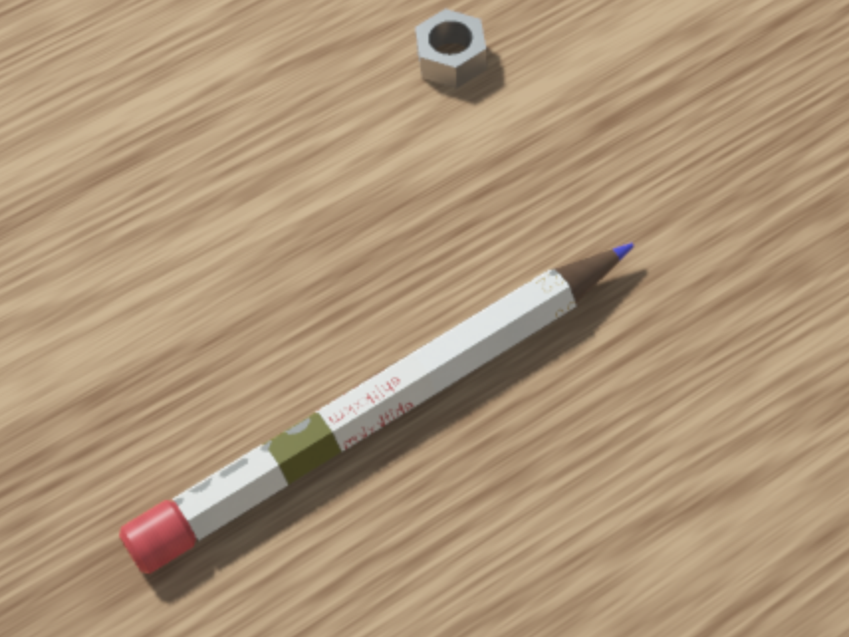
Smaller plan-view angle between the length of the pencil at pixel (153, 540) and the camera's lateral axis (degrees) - 34 deg
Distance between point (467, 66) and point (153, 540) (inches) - 4.3 in
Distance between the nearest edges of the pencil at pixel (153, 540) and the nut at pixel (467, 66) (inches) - 1.9 in
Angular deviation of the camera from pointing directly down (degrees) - 31 deg
